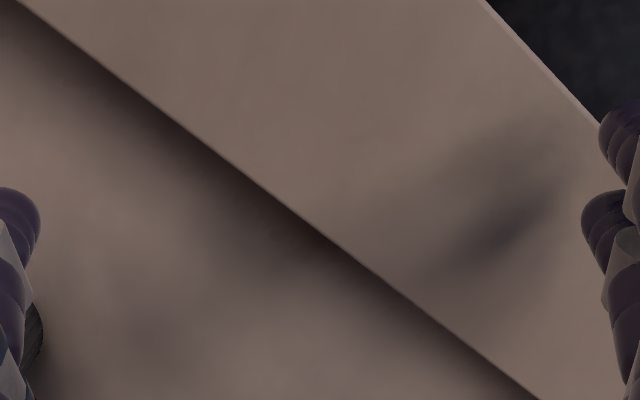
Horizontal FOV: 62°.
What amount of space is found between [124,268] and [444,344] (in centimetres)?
15.0

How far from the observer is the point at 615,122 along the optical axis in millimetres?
116

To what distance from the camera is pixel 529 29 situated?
115.7 cm

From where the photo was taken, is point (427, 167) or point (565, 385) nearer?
point (427, 167)

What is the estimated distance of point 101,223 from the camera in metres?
0.22

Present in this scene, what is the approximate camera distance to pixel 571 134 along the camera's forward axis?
15.3cm

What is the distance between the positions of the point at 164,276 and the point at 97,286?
0.03 meters

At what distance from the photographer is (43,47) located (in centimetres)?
18.8

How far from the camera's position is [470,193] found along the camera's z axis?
0.16 meters

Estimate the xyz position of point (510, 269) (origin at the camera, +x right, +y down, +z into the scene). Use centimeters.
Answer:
(6.2, 2.3, 17.3)

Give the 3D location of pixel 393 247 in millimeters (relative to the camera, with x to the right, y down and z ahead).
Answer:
(23, 15, 169)

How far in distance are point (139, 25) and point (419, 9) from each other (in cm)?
7.2

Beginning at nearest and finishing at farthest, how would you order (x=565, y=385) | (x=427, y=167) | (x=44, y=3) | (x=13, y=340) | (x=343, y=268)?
1. (x=13, y=340)
2. (x=44, y=3)
3. (x=427, y=167)
4. (x=565, y=385)
5. (x=343, y=268)

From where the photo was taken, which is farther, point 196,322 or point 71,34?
point 196,322

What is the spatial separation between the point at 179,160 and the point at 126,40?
0.07 m

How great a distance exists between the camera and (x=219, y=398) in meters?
0.27

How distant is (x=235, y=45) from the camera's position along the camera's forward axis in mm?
140

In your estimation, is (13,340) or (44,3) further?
(44,3)

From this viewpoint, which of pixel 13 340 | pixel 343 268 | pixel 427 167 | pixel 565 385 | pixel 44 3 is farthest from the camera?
pixel 343 268

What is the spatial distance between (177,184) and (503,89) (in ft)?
0.42

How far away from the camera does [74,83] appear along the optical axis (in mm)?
194

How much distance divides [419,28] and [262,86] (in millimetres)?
44

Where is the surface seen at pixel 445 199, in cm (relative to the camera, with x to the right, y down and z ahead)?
(3.8, 0.0, 16.1)
